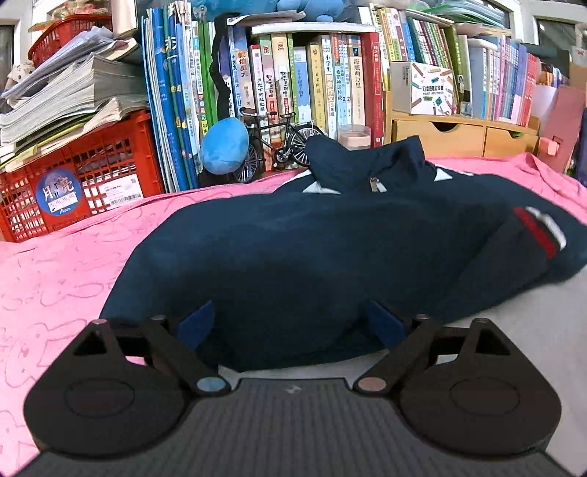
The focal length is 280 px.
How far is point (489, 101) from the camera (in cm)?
41.5
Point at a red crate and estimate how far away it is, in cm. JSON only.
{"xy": [92, 176], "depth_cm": 30.8}
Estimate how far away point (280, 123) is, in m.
0.385
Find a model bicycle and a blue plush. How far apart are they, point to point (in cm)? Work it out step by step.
Model bicycle: at (271, 147), depth ≈ 39.7 cm
Blue plush: at (223, 147), depth ≈ 32.2 cm
Difference across the image ≈ 5.9 cm
Depth difference = 39.7 − 32.2 = 7.5 cm
Total distance = √(difference across the image² + depth difference²) = √(5.9² + 7.5²) = 9.5 cm
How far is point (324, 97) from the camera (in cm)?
40.0
